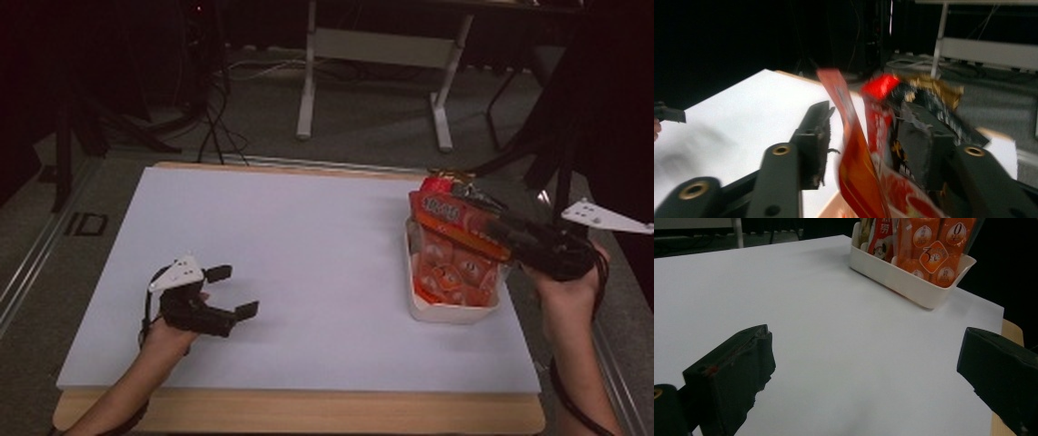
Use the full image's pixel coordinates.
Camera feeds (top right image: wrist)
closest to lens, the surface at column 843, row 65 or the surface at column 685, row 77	surface at column 685, row 77
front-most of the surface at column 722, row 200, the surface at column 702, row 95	surface at column 722, row 200
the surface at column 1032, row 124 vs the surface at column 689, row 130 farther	surface at column 1032, row 124
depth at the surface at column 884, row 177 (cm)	26
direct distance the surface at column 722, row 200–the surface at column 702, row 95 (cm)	140
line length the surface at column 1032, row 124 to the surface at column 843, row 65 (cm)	140
